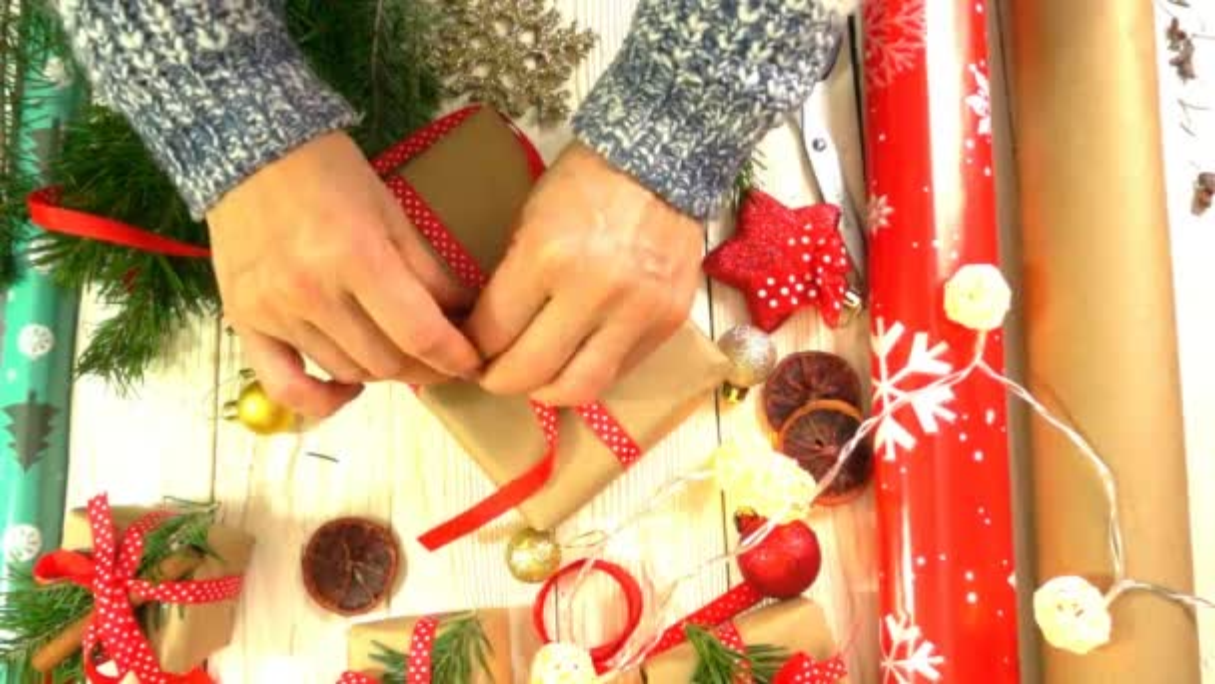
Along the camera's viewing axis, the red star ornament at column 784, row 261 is 88 cm out.
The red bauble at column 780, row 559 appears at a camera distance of 85 cm.
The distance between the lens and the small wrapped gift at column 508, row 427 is 82 cm.
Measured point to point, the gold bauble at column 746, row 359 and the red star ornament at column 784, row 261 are 6 cm apart.
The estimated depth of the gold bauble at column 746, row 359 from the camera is 88 cm.
